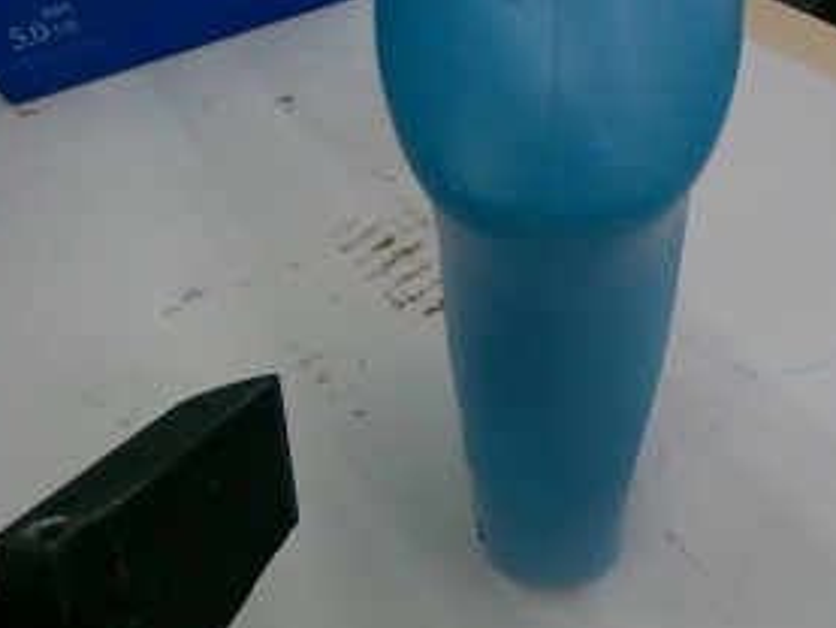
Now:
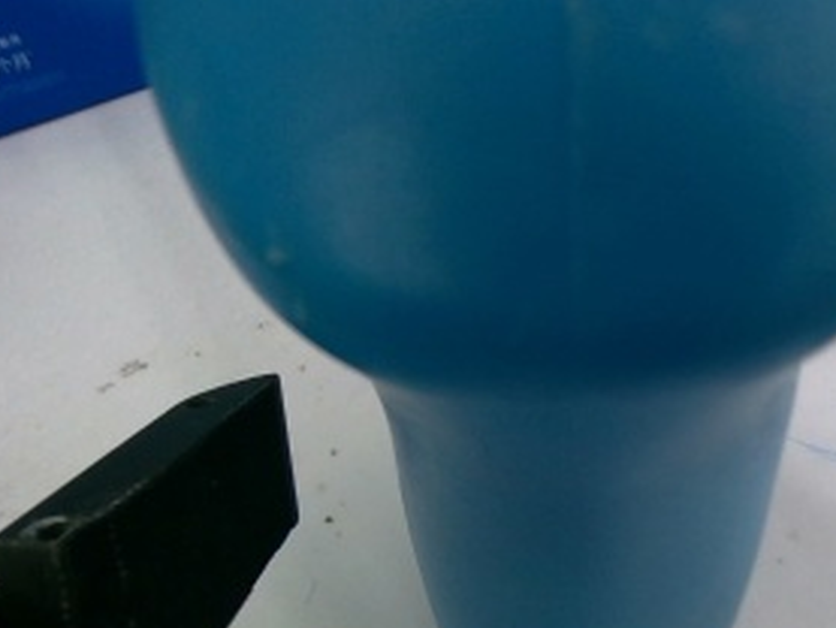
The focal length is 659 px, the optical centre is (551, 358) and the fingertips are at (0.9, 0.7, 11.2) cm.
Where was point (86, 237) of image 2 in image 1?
[141, 185]
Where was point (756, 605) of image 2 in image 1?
[678, 473]
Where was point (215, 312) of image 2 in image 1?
[260, 252]
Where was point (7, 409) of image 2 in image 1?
[91, 325]
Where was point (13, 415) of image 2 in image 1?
[96, 330]
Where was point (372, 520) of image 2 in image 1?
[395, 414]
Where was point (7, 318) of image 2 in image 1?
[80, 252]
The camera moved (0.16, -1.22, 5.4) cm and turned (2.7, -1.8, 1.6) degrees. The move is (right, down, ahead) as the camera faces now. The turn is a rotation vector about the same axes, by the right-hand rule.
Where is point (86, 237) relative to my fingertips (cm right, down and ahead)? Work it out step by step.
In image 1: (141, 185)
Lens distortion: small
Corrected for the turn = (141, 185) rotated by (-2.7, 1.8, -1.6) degrees = (169, 232)
Disparity in x = 169 - 86 = 83 px
Pixels from centre = 169 - 551 = -382 px
Depth = (focal length * move right - pixels from centre * move ahead) / disparity = (659 * 0.16 - (-382) * 5.4) / 83 = (105.44 - (-2062.8)) / 83 = 2168.24 / 83 = 26.1 cm
Right of the camera: about -18.7 cm
Down from the camera: about -4.9 cm
Offset = (right, down, depth) - fingertips = (-18.7, -4.9, 26.1) - (0.9, 0.7, 11.2) = (-19.6, -5.6, 14.9) cm
Between the fingers? no
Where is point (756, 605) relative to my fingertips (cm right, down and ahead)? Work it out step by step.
In image 1: (678, 473)
Lens distortion: small
Corrected for the turn = (678, 473) rotated by (-2.7, 1.8, -1.6) degrees = (705, 502)
Disparity in y = 502 - 605 = -103 px
Pixels from centre = 502 - 358 = 144 px
Depth = (focal length * move down - pixels from centre * move ahead) / disparity = (659 * (-1.22) - 144 * 5.4) / (-103) = (-803.98 - 777.6) / (-103) = -1581.58 / (-103) = 15.4 cm
Right of the camera = (x - centre x) * depth / focal length = (756 - 551) * 15.4 / 659 = 4.8 cm
Down from the camera = (y - centre y) * depth / focal length = (605 - 358) * 15.4 / 659 = 5.8 cm
Offset = (right, down, depth) - fingertips = (4.8, 5.8, 15.4) - (0.9, 0.7, 11.2) = (3.9, 5.1, 4.2) cm
Between the fingers? no
